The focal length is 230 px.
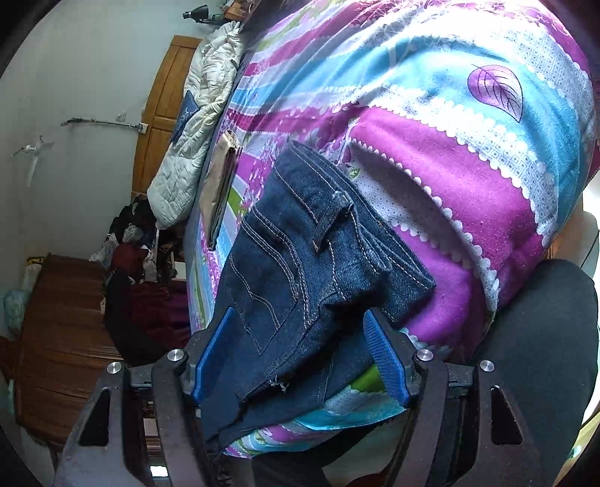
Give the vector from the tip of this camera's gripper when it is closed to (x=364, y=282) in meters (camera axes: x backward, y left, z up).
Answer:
(-0.014, -0.040, 0.016)

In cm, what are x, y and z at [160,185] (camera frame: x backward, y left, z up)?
(-138.9, 99.9, 46.0)

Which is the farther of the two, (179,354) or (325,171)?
(325,171)

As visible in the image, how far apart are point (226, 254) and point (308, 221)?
0.38 meters

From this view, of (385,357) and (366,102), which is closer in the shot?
(385,357)

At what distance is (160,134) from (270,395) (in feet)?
6.56

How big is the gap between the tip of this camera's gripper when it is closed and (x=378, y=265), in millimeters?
55

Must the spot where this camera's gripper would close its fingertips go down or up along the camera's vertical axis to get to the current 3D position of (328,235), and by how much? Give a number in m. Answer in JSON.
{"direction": "up", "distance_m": 0.048}

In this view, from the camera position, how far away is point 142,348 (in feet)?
3.62

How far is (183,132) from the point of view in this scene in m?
1.17

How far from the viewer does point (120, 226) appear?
163.8cm

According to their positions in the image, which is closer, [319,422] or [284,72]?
[319,422]

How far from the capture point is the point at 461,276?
0.375 ft

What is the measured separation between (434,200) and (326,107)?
0.21 meters

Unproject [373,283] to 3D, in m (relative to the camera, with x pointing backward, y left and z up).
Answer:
(-0.140, -0.046, -0.021)

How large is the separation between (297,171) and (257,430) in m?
0.41

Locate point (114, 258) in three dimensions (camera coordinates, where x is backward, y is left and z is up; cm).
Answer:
(-149.5, 157.4, -6.8)

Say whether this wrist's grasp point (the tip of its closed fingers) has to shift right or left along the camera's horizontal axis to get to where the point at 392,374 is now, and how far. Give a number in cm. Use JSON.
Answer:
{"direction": "right", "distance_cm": 3.4}

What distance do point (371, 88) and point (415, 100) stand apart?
0.06 meters

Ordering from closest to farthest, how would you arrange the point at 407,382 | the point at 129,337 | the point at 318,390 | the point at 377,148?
the point at 407,382 < the point at 377,148 < the point at 318,390 < the point at 129,337

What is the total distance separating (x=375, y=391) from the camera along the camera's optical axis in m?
0.18

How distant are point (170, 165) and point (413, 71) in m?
1.59

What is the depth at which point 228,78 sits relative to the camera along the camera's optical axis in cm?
95.4

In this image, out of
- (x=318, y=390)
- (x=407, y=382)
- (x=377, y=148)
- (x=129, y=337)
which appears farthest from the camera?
(x=129, y=337)

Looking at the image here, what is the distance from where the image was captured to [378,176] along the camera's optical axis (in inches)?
6.70

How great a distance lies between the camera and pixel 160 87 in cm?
121.9

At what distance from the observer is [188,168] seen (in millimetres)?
1238
